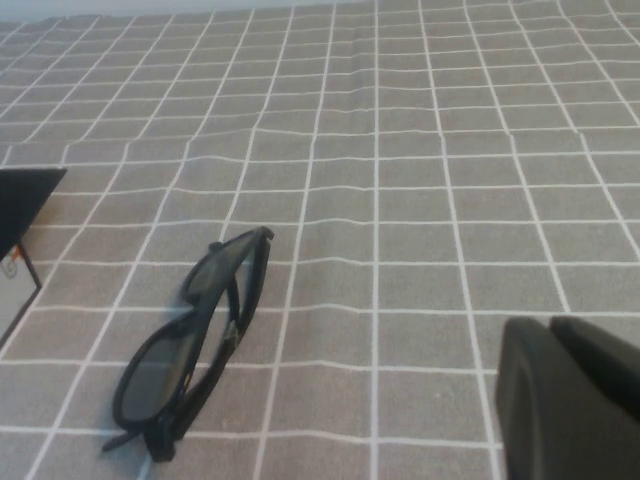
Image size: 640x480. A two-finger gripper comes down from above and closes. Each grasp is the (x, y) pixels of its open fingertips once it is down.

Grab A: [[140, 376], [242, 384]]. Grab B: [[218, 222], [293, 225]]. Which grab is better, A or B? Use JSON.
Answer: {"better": "A", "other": "misses"}

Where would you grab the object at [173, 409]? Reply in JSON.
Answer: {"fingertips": [[139, 324], [262, 333]]}

